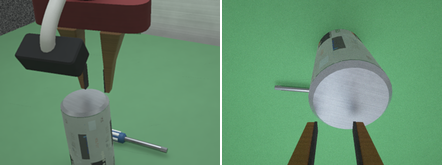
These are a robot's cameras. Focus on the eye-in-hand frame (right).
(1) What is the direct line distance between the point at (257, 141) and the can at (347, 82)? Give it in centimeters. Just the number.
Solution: 29.3
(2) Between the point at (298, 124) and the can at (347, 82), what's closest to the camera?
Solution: can at (347, 82)
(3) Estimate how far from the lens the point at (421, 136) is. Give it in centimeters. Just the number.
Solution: 31.9
